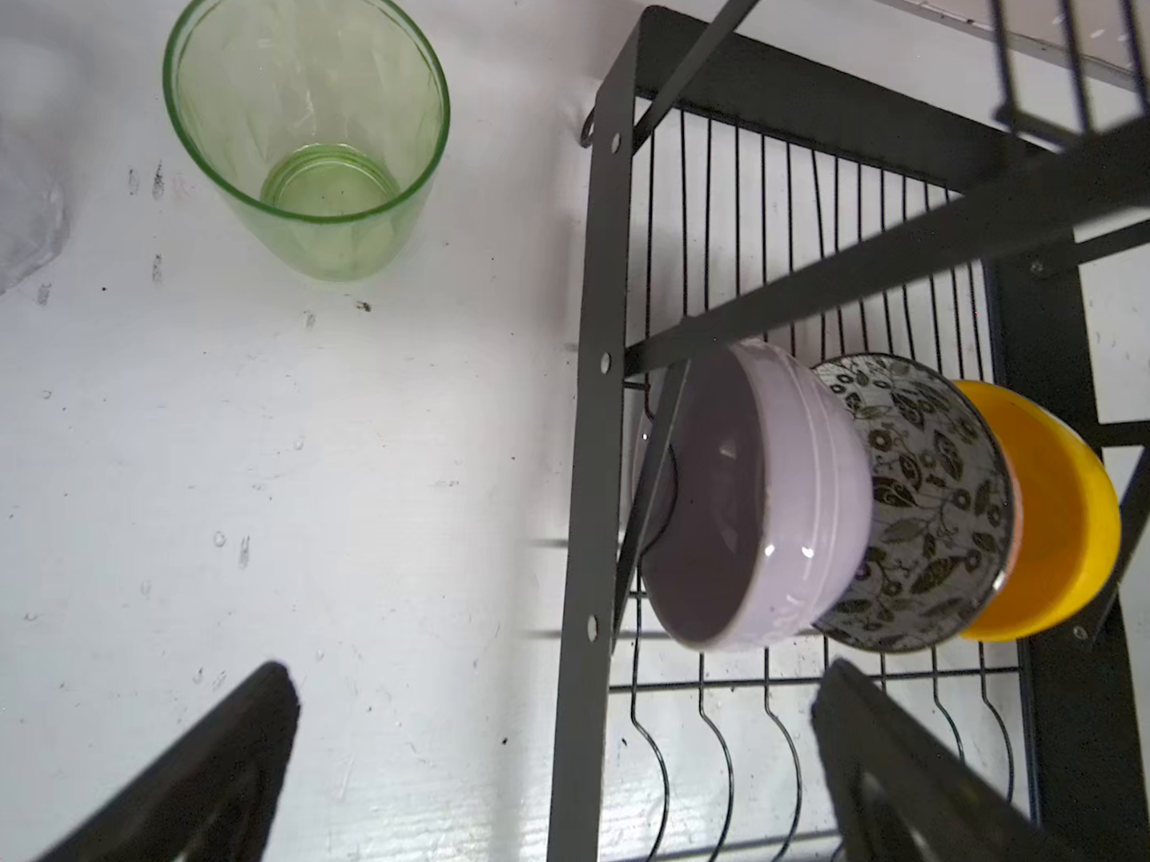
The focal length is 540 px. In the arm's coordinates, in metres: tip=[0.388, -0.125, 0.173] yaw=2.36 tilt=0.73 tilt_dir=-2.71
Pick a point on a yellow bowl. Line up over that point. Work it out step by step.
Yellow bowl: at (1070, 543)
Where the gripper would land: (437, 574)
Gap right in the image ~ 0.227 m
Gap up in the image ~ 0.014 m
Image right, in the arm's axes = (cos(yaw), sin(yaw)) = (cos(2.36), sin(2.36)) = (-0.710, 0.704)
Image up, in the arm's axes = (-sin(yaw), cos(yaw)) = (-0.704, -0.710)
Move = gap right * image right + gap up * image up = 0.227 * (-0.710, 0.704) + 0.014 * (-0.704, -0.710) = (-0.171, 0.150) m
Target = tip + move = (0.388, -0.125) + (-0.171, 0.150) = (0.217, 0.025) m
Distance to move = sqrt((-0.171)**2 + 0.150**2) = 0.227 m
Already lined up (within 0.02 m)? 0.227 >= 0.02, so no
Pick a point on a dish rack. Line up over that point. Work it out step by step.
Dish rack: at (920, 256)
Where the gripper would land: (437, 574)
Gap right in the image ~ 0.061 m
Gap up in the image ~ 0.070 m
Image right, in the arm's axes = (cos(yaw), sin(yaw)) = (cos(2.36), sin(2.36)) = (-0.710, 0.704)
Image up, in the arm's axes = (-sin(yaw), cos(yaw)) = (-0.704, -0.710)
Move = gap right * image right + gap up * image up = 0.061 * (-0.710, 0.704) + 0.070 * (-0.704, -0.710) = (-0.093, -0.007) m
Target = tip + move = (0.388, -0.125) + (-0.093, -0.007) = (0.295, -0.132) m
Distance to move = sqrt((-0.093)**2 + (-0.007)**2) = 0.093 m
Already lined up (within 0.02 m)? 0.093 >= 0.02, so no
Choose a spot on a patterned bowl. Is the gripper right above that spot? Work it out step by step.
Patterned bowl: at (942, 550)
Where the gripper would land: (437, 574)
Gap right in the image ~ 0.211 m
Gap up in the image ~ 0.010 m
Image right, in the arm's axes = (cos(yaw), sin(yaw)) = (cos(2.36), sin(2.36)) = (-0.710, 0.704)
Image up, in the arm's axes = (-sin(yaw), cos(yaw)) = (-0.704, -0.710)
Move = gap right * image right + gap up * image up = 0.211 * (-0.710, 0.704) + 0.010 * (-0.704, -0.710) = (-0.157, 0.141) m
Target = tip + move = (0.388, -0.125) + (-0.157, 0.141) = (0.231, 0.016) m
Distance to move = sqrt((-0.157)**2 + 0.141**2) = 0.211 m
Lined up (within 0.02 m)? 0.211 >= 0.02, so no
